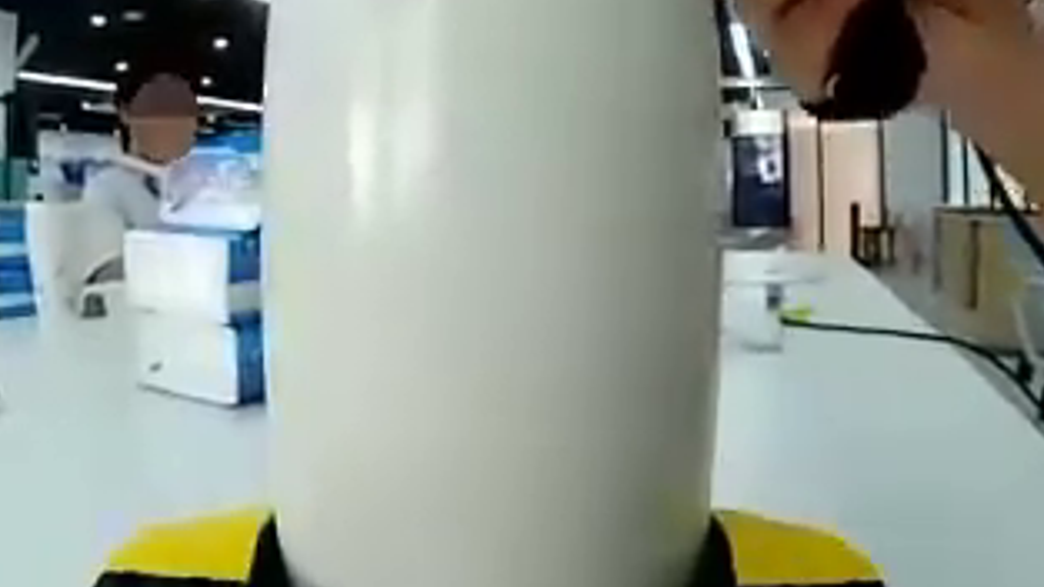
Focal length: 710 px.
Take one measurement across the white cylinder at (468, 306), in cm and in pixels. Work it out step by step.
Physical size ~ 5.3 cm
Edge pixels: (268, 306), (715, 306)
Size in pixels = 715 - 268 = 447 px
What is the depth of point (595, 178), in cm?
7.2
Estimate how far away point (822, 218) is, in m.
5.61
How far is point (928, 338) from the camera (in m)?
0.55
